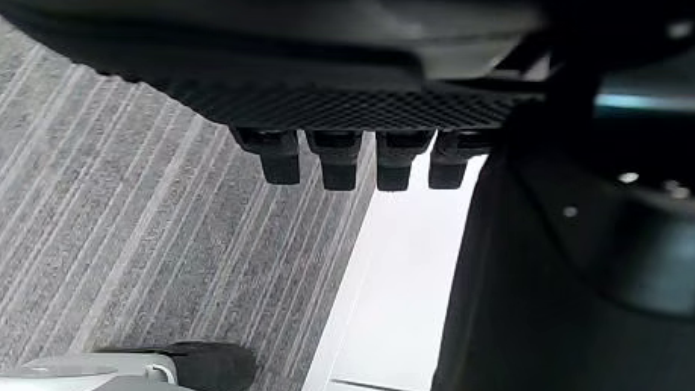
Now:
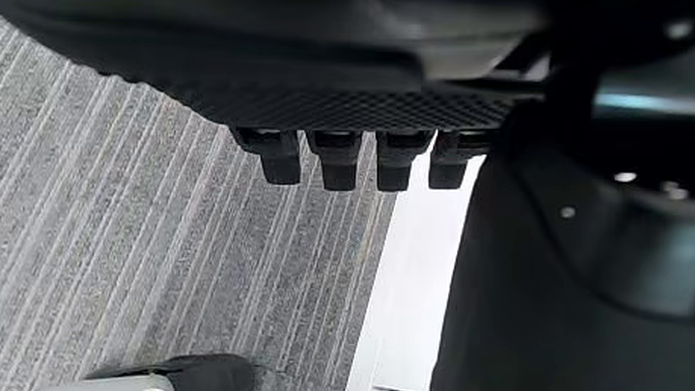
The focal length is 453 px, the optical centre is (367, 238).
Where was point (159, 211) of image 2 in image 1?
[129, 187]
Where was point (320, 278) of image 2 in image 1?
[289, 268]
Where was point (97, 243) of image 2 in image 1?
[62, 213]
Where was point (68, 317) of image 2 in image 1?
[24, 286]
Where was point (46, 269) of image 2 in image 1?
[5, 235]
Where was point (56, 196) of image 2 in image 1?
[24, 162]
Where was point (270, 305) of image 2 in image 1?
[235, 291]
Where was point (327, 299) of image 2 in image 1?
[294, 290]
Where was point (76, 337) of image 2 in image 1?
[30, 307]
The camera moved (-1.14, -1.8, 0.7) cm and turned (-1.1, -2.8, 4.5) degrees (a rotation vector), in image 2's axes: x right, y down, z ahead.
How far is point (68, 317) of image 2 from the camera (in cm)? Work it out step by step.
Same point in image 1: (24, 286)
Lens distortion: small
Without the rotation = (24, 286) rotated by (1.1, 2.8, -4.5) degrees = (63, 301)
Shift in y = 301 - 317 = -16 px
Pixels from centre = 301 - 238 = 63 px
Depth = (focal length · move down - pixels from centre · move ahead) / shift = (453 · (-1.8) - 63 · 0.7) / (-16) = (-815.4 - 44.1) / (-16) = -859.5 / (-16) = 53.7 cm
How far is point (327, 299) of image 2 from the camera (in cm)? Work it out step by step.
Same point in image 1: (294, 290)
Lens distortion: small
Without the rotation = (294, 290) rotated by (1.1, 2.8, -4.5) degrees = (321, 286)
Shift in y = 286 - 299 = -13 px
Pixels from centre = 286 - 238 = 48 px
Depth = (focal length · move down - pixels from centre · move ahead) / shift = (453 · (-1.8) - 48 · 0.7) / (-13) = (-815.4 - 33.6) / (-13) = -849 / (-13) = 65.3 cm
